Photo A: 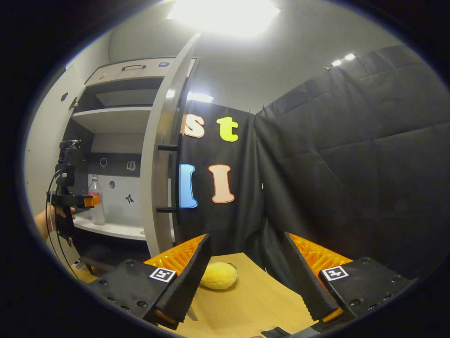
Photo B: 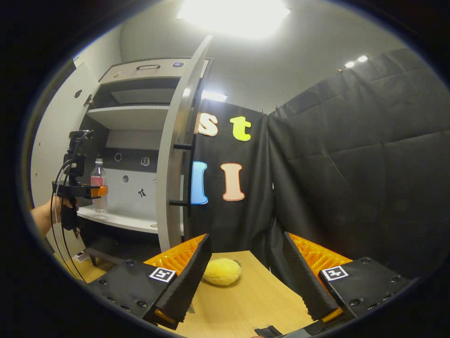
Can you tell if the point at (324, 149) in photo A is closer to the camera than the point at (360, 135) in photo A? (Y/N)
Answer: N
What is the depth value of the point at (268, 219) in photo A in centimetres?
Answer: The depth is 100.8 cm.
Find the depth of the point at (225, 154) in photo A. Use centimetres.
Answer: 112.3 cm, roughly.
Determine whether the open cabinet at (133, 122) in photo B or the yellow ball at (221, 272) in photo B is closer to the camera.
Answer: That would be the yellow ball.
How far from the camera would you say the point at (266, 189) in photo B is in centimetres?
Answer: It's 108.3 cm away.
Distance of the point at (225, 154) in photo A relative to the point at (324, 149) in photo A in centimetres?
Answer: I get 70.0 cm.
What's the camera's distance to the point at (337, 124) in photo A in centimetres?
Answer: About 55.3 cm.
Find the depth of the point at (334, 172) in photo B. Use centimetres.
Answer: About 59.9 cm.
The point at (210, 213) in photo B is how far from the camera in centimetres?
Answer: About 95.7 cm.
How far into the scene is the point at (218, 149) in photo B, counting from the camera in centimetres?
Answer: The depth is 108.8 cm.
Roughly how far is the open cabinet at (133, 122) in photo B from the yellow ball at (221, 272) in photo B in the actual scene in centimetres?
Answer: Looks like 83.7 cm.
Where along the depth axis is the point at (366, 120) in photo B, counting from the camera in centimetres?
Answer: Maybe 40.4 cm.
